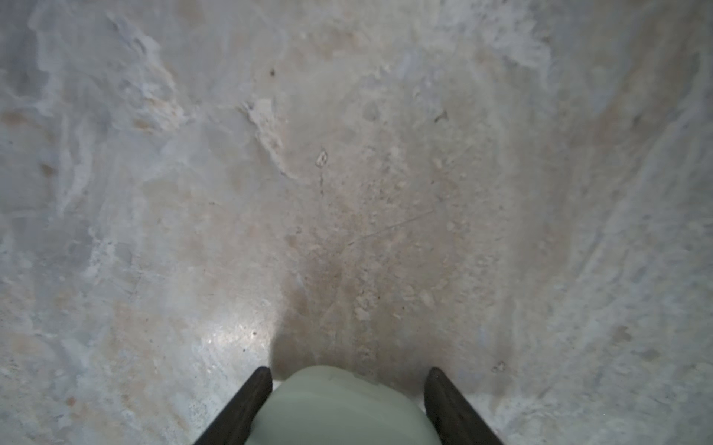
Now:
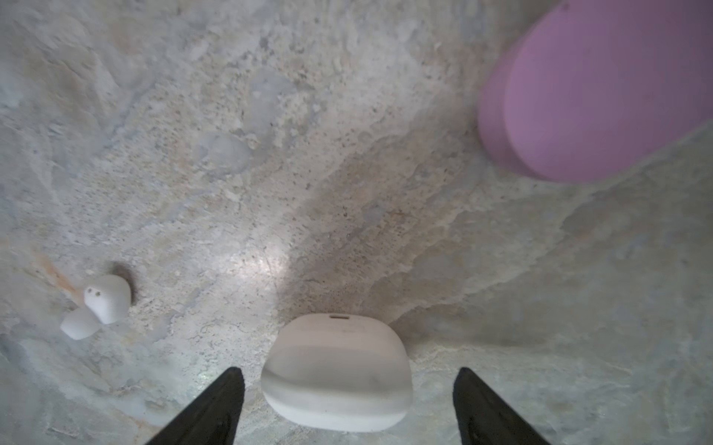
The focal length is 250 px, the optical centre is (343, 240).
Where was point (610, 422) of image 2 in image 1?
out of view
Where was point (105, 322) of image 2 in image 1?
out of view
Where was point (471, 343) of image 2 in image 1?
out of view
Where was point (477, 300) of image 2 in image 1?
out of view
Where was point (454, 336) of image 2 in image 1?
out of view
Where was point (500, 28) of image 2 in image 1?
out of view
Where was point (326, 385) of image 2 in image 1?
out of view
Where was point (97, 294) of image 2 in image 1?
out of view
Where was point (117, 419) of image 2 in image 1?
out of view
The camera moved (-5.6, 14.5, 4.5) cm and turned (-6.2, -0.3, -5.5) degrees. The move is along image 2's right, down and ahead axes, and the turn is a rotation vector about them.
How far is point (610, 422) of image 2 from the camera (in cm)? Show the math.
In image 1: out of view, so can't triangulate
Estimated depth ≈ 11.9 cm
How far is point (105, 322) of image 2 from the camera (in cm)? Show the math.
In image 1: out of view, so can't triangulate
Estimated depth ≈ 11.1 cm
